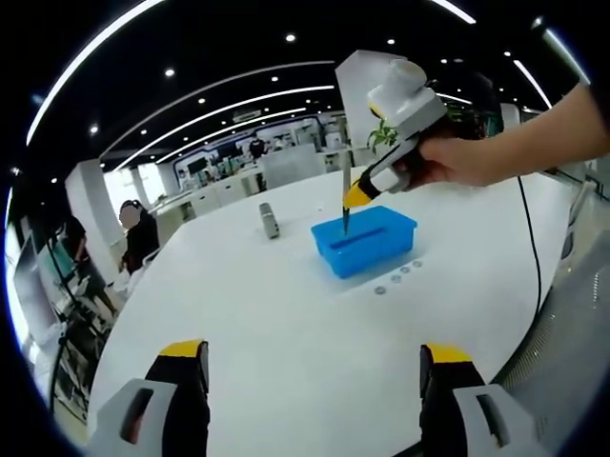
Prompt: is the camera less than 7500mm away from point (x=204, y=177)
(1) Yes
(2) No
Response: (1)

Prompt: distance from camera to point (x=317, y=264)?
(1) 1292mm
(2) 377mm
(3) 698mm
Response: (2)

Prompt: Does point (x=456, y=324) appear deeper in the image than point (x=274, y=197)?
(1) No
(2) Yes
Response: (1)

Prompt: the depth at point (x=379, y=204)?
(1) 244mm
(2) 569mm
(3) 372mm
Response: (2)

Prompt: Compute the norm of the vector from point (x=254, y=386) to point (x=456, y=324).
(1) 552mm
(2) 257mm
(3) 2538mm
(4) 1183mm
Response: (2)

Prompt: I'd like the distance from the camera to point (x=398, y=108).
(1) 83mm
(2) 150mm
Response: (2)

